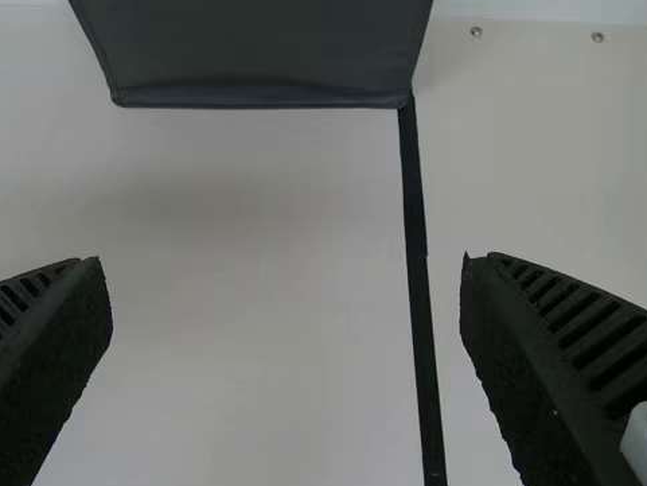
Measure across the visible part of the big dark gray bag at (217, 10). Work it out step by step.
True size ≈ 28.4 cm
Edges: (75, 10), (428, 10)
Apparent size = 428 − 75 = 353 px
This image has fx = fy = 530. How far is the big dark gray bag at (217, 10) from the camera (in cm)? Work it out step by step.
Distance from the camera = focal length × true size / apparent size = 530 × 28.4 / 353 = 42.6 cm
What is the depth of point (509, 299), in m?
0.10
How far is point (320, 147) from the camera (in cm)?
51.5
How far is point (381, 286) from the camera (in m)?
0.46
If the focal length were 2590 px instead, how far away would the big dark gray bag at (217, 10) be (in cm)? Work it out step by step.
Distance from the camera = focal length × true size / apparent size = 2590 × 28.4 / 353 = 208.4 cm
